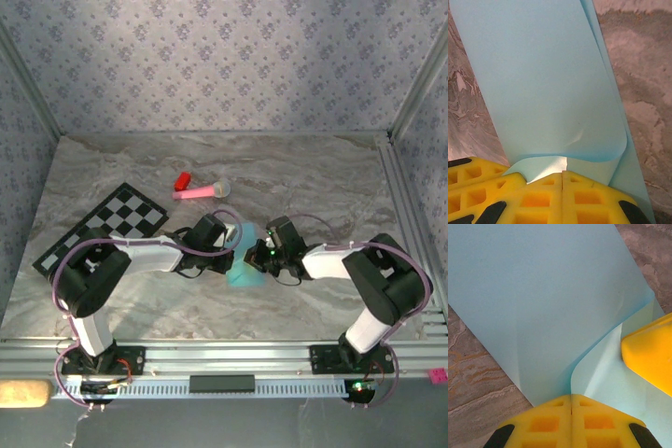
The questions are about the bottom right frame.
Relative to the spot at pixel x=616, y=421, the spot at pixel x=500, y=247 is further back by 2.4 cm.
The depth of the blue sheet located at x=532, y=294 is 9.1 cm.
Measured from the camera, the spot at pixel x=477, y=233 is 8.4 cm away.
